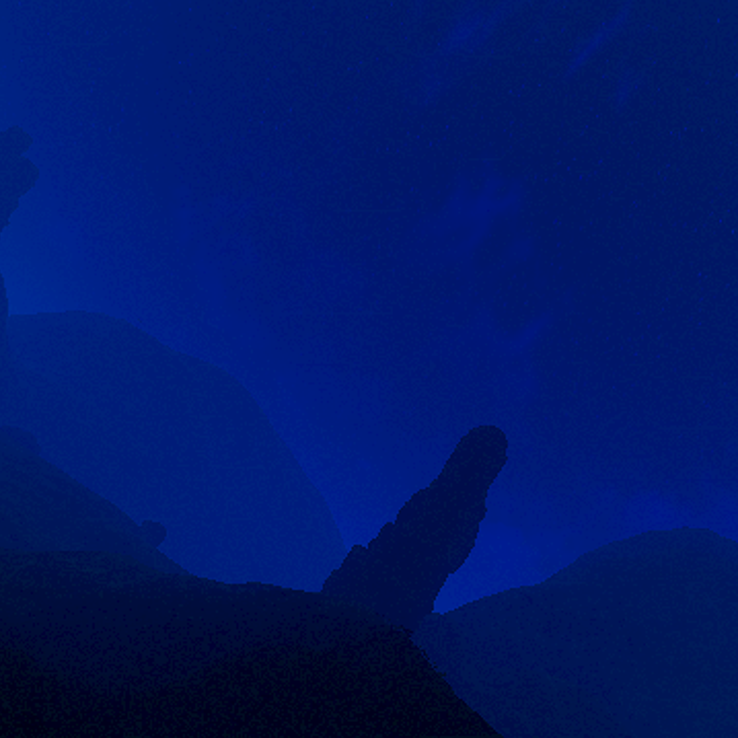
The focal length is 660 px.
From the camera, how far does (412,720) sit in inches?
1200

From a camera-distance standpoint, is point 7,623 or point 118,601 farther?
point 118,601

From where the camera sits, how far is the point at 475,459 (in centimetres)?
7595

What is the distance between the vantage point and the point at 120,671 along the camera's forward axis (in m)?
40.8

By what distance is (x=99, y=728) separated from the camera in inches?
1166

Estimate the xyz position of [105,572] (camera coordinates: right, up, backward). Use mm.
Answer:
(-24179, -19053, -59594)

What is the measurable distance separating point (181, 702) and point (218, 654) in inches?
441

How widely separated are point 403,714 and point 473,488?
147 feet

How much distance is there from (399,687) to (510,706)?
38.8 meters

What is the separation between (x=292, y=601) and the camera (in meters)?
52.0

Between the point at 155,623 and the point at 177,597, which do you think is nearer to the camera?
the point at 155,623

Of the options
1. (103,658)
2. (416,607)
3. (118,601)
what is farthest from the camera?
(416,607)

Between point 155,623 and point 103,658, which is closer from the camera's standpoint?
point 103,658

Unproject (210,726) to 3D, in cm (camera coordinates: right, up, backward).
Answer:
(-773, -1756, -3035)

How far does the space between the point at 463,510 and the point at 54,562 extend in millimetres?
40893

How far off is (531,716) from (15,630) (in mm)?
49735

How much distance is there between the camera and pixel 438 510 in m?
71.3

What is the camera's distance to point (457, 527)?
7054cm

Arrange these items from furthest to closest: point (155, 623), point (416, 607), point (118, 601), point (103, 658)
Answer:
point (416, 607) → point (118, 601) → point (155, 623) → point (103, 658)

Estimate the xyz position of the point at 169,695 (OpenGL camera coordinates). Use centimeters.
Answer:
(-1063, -1756, -3347)

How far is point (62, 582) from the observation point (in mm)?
54277

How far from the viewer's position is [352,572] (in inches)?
2704

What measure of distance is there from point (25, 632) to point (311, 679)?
72.4ft
